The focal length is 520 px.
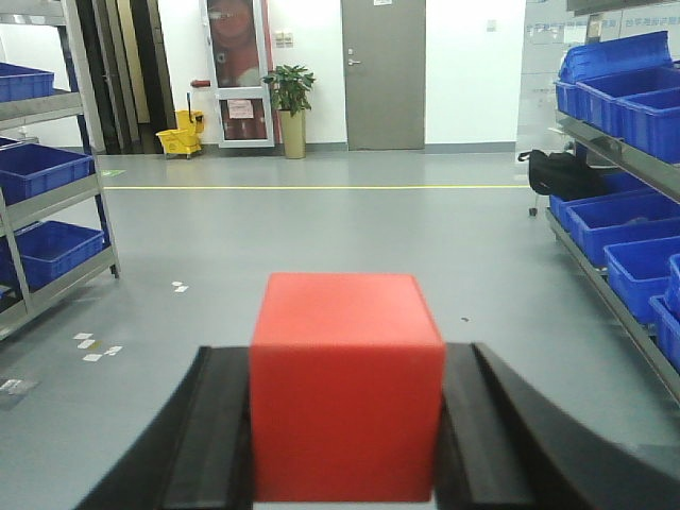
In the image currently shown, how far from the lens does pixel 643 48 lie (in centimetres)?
220.6

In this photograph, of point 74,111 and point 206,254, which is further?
point 206,254

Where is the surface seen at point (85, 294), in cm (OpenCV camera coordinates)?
(-123.1, 28.6, 256.5)

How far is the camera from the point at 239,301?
241.1 cm

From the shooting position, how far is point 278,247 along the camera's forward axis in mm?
3016

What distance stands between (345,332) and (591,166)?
2745 millimetres

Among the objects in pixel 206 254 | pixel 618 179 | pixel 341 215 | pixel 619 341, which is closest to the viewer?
pixel 619 341

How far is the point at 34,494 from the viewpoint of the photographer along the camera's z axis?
1408 millimetres

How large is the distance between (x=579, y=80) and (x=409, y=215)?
140.3 centimetres

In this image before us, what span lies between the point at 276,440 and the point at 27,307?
7.752 ft

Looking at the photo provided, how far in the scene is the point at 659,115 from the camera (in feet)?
4.884

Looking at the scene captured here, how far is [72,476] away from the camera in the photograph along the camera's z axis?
57.73 inches

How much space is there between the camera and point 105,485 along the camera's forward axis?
7.2cm

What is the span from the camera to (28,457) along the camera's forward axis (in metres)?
1.541

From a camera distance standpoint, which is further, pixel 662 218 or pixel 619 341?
pixel 662 218

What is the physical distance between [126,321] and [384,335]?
7.941 ft

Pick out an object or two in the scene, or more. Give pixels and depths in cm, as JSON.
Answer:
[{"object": "bright red block", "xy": [345, 384], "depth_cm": 8.7}]

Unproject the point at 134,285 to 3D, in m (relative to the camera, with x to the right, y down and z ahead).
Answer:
(-1.027, 0.247, 2.643)
